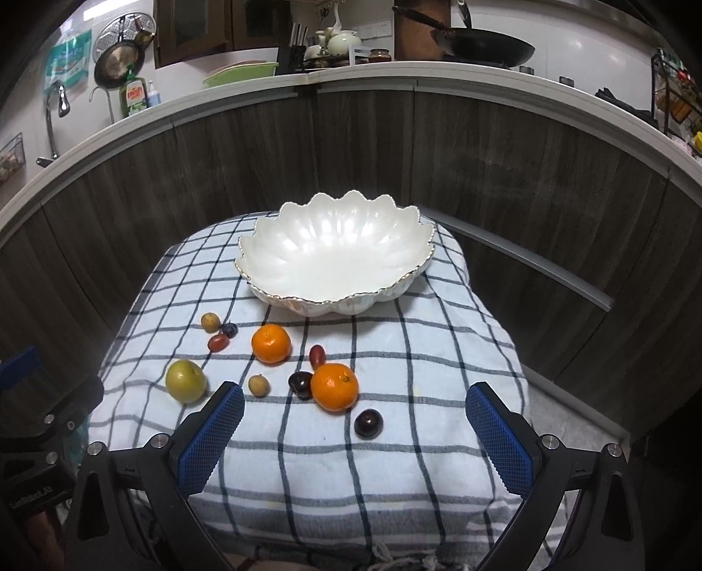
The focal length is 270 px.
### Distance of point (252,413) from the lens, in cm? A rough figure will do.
25

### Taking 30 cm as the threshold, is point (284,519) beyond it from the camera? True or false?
False.

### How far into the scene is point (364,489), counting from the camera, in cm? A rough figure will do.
19

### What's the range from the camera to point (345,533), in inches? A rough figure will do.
6

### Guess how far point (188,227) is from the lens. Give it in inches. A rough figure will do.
24

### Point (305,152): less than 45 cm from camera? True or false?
False.

